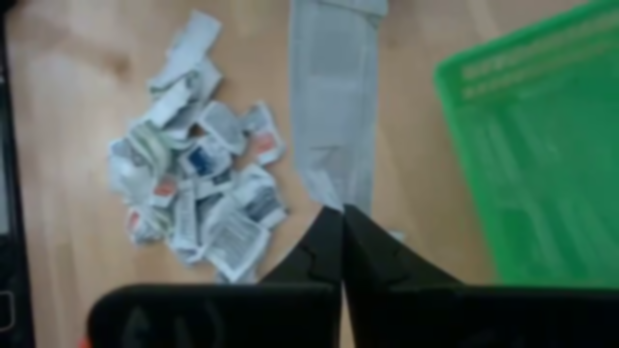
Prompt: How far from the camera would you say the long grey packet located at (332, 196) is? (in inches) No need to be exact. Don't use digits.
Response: Four inches

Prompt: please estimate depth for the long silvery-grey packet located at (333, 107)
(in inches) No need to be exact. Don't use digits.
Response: Four inches

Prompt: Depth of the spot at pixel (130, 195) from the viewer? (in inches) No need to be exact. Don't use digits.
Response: Thirteen inches

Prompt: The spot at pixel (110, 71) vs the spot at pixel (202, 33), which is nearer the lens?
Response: The spot at pixel (202, 33)

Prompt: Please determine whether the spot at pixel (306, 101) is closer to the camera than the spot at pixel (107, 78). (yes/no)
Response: Yes

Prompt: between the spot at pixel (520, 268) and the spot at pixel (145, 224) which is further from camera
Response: The spot at pixel (145, 224)

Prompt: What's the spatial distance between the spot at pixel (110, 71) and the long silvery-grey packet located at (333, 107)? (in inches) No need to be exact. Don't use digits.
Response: Fourteen inches

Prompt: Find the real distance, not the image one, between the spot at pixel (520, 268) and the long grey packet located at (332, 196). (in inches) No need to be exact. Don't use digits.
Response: Six inches

